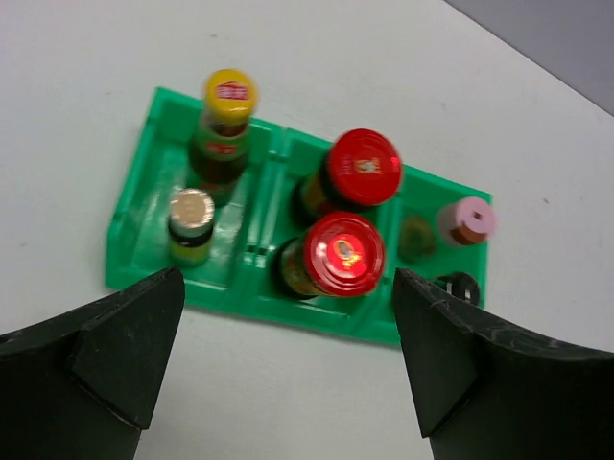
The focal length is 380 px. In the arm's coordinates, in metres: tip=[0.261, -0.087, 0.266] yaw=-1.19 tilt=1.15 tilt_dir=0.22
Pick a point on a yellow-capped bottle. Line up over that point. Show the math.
Yellow-capped bottle: at (218, 150)
Spot straight below the gripper: (217, 304)
Error right in the image: about -0.018 m
Error up in the image: about 0.102 m
Image right, in the arm's axes = (cos(yaw), sin(yaw)) = (cos(-1.19), sin(-1.19)) = (0.372, -0.928)
Image up, in the arm's axes = (-sin(yaw), cos(yaw)) = (0.928, 0.372)
Move = error right * image right + error up * image up = -0.018 * (0.372, -0.928) + 0.102 * (0.928, 0.372) = (0.088, 0.055) m
Target = tip + move = (0.261, -0.087) + (0.088, 0.055) = (0.349, -0.032) m
Length of the move = sqrt(0.088^2 + 0.055^2) = 0.104 m
Lined up to begin with (within 0.02 m)? 0.104 >= 0.02, so no
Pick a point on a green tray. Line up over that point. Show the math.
Green tray: at (233, 285)
Spot straight below the gripper: (217, 304)
Error right in the image: about 0.011 m
Error up in the image: about 0.016 m
Image right, in the arm's axes = (cos(yaw), sin(yaw)) = (cos(-1.19), sin(-1.19)) = (0.372, -0.928)
Image up, in the arm's axes = (-sin(yaw), cos(yaw)) = (0.928, 0.372)
Move = error right * image right + error up * image up = 0.011 * (0.372, -0.928) + 0.016 * (0.928, 0.372) = (0.019, -0.004) m
Target = tip + move = (0.261, -0.087) + (0.019, -0.004) = (0.280, -0.091) m
Length of the move = sqrt(0.019^2 + (-0.004)^2) = 0.019 m
Lined up to begin with (within 0.02 m)? 0.019 < 0.02, so yes
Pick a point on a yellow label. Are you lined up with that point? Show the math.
Yellow label: at (228, 91)
Spot straight below the gripper: (217, 304)
Error right in the image: about -0.019 m (as if seen from straight overhead; perspective puts the point's pixel right of the landing spot)
Error up in the image: about 0.119 m
Image right, in the arm's axes = (cos(yaw), sin(yaw)) = (cos(-1.19), sin(-1.19)) = (0.372, -0.928)
Image up, in the arm's axes = (-sin(yaw), cos(yaw)) = (0.928, 0.372)
Move = error right * image right + error up * image up = -0.019 * (0.372, -0.928) + 0.119 * (0.928, 0.372) = (0.103, 0.062) m
Target = tip + move = (0.261, -0.087) + (0.103, 0.062) = (0.364, -0.025) m
Length of the move = sqrt(0.103^2 + 0.062^2) = 0.120 m
Lined up (within 0.02 m)? 0.120 >= 0.02, so no
